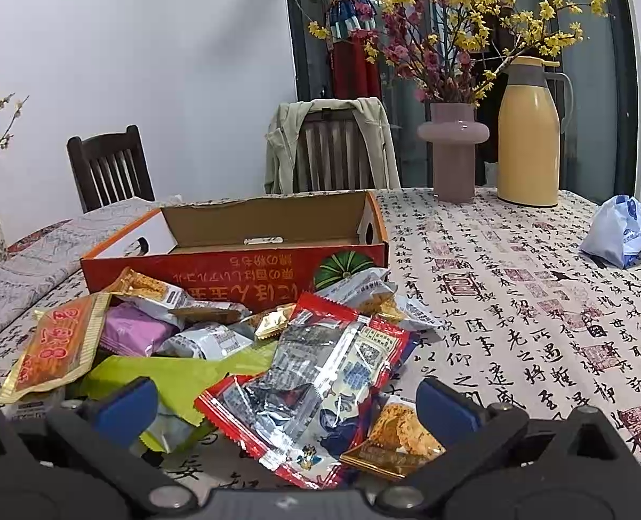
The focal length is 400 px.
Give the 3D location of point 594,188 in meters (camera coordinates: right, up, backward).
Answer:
(1.964, 0.543, -2.312)

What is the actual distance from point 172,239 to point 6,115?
2.157 ft

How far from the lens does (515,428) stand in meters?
0.074

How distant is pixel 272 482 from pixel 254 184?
2.057 meters

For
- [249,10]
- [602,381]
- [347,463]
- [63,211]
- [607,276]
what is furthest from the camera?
[249,10]

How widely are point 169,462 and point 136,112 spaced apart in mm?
1541

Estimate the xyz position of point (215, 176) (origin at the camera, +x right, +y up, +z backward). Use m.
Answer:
(-0.567, 0.461, -2.081)

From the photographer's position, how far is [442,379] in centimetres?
28.1

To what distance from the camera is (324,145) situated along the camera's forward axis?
5.239 feet

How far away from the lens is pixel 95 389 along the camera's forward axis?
0.845 ft

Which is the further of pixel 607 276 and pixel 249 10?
pixel 249 10

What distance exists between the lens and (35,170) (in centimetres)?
85.0

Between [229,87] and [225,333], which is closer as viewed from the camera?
[225,333]

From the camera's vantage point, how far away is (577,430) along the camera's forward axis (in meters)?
0.067

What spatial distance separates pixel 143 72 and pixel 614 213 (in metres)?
1.701

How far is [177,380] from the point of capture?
23.1cm

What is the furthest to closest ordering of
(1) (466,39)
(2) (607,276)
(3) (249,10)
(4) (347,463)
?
(3) (249,10)
(1) (466,39)
(2) (607,276)
(4) (347,463)

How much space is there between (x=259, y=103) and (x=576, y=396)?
2105mm

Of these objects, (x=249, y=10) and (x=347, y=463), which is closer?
(x=347, y=463)

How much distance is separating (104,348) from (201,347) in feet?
0.321

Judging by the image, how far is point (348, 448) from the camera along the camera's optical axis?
0.207 m

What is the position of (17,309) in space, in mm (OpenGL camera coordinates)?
(-399, -60, -410)

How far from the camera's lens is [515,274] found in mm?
439
